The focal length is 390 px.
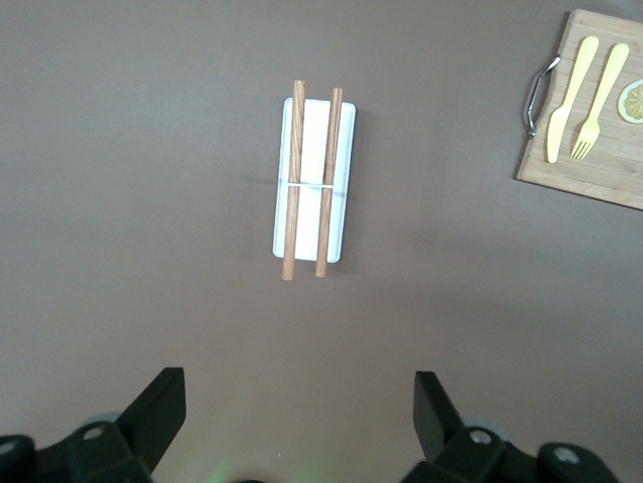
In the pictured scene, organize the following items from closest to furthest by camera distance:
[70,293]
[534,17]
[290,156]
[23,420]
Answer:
[290,156]
[534,17]
[70,293]
[23,420]

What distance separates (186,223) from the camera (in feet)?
2.035

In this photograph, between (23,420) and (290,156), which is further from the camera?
(23,420)

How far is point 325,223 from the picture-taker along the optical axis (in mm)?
517

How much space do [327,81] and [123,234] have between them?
1.322ft

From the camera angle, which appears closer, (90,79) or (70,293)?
(90,79)

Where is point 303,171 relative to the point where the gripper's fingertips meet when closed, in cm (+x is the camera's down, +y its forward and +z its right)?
(-16.5, 37.5, -1.8)

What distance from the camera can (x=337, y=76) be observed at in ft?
1.883

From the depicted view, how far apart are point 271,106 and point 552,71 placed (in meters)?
0.412

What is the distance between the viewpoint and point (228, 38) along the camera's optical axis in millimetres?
569

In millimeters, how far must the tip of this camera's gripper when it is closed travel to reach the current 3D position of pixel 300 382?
528

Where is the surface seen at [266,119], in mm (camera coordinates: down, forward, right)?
(-191, 588, -88)

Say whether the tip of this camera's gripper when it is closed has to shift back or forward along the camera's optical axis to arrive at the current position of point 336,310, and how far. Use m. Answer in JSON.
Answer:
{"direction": "forward", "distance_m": 0.474}

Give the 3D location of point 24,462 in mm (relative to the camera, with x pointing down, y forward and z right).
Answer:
(54, 96, -75)

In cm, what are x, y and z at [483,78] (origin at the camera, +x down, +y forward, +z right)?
(-24.5, 56.8, 23.4)

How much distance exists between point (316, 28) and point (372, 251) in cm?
34.0

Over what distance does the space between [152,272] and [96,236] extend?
0.105 m

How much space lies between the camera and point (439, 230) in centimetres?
61.0

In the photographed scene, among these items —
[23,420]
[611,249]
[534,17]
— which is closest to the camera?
[534,17]

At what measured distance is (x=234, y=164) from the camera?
0.601 metres

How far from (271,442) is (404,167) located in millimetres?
521

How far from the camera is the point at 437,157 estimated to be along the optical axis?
59.0 centimetres

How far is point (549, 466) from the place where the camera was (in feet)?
0.304

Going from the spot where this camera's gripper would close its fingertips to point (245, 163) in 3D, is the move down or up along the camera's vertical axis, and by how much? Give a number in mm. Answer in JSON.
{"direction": "up", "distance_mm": 189}

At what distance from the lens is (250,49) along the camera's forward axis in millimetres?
571

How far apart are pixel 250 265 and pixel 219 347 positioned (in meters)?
0.154
